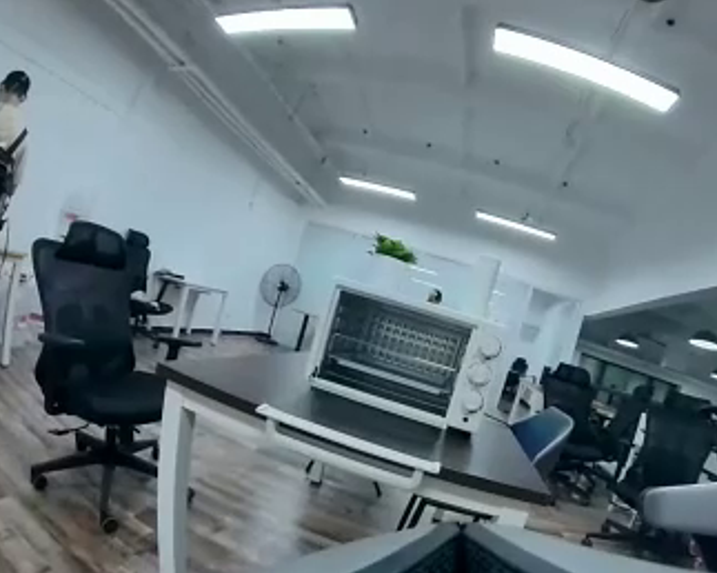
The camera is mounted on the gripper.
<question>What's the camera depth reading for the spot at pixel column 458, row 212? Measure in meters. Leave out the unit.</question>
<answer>5.57</answer>
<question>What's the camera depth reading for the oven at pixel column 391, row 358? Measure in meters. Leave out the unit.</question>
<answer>0.76</answer>
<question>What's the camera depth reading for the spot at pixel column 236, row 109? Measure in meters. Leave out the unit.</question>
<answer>3.89</answer>
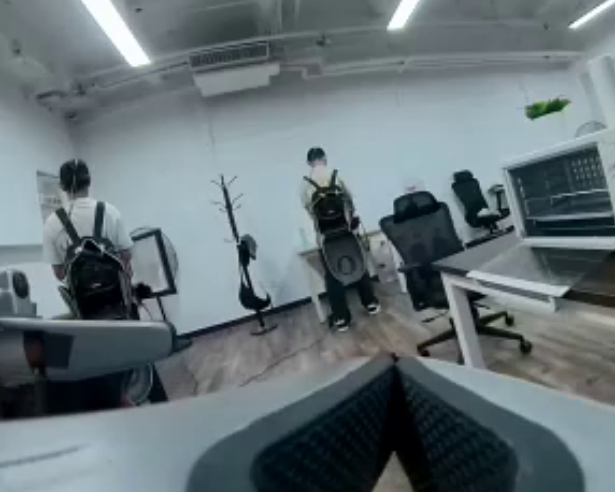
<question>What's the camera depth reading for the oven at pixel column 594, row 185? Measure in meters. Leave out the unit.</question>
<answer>0.53</answer>
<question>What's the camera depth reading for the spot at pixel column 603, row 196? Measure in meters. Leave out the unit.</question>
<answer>0.51</answer>
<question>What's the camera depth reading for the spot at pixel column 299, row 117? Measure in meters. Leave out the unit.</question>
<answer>4.02</answer>
